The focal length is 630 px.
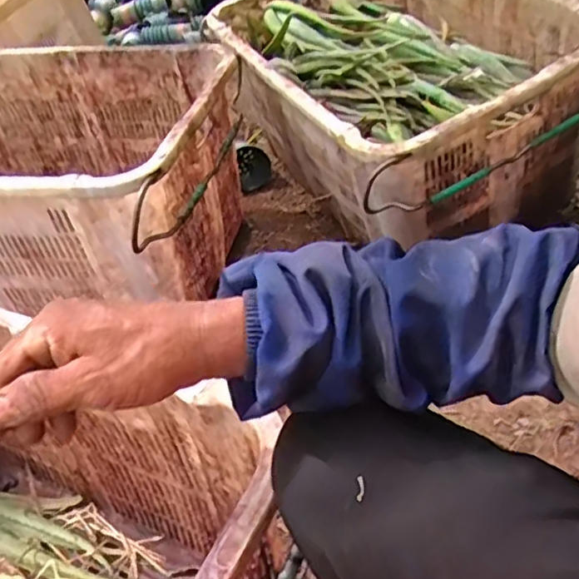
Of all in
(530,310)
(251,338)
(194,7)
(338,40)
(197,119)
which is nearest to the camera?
(251,338)

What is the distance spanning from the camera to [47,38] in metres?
1.300

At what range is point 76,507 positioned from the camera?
793mm

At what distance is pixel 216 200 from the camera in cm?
96.3

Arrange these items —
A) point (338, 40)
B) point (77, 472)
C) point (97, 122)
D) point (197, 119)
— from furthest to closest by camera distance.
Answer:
point (97, 122) > point (338, 40) > point (197, 119) > point (77, 472)

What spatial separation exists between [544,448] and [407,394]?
1.549 feet

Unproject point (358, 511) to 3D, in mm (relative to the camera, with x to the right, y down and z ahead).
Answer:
(41, 131, 372)

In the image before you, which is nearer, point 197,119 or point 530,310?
point 530,310

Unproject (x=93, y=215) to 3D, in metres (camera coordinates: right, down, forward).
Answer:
(-0.246, -0.094, 0.802)

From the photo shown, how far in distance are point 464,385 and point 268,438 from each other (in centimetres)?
17.0

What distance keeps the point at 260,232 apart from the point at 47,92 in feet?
1.382

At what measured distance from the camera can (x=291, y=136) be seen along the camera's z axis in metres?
1.001

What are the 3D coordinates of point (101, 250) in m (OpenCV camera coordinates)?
(-0.247, -0.051, 0.843)

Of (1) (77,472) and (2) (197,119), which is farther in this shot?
(2) (197,119)

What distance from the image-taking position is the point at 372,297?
37.6 cm

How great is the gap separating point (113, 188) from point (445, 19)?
2.004 ft

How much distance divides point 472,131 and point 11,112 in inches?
30.63

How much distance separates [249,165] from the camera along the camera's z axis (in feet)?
3.841

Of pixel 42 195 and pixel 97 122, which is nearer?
pixel 42 195

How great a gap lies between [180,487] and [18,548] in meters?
0.243

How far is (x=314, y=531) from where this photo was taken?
0.380 meters

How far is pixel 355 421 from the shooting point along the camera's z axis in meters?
0.397

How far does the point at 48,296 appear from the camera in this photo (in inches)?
35.98
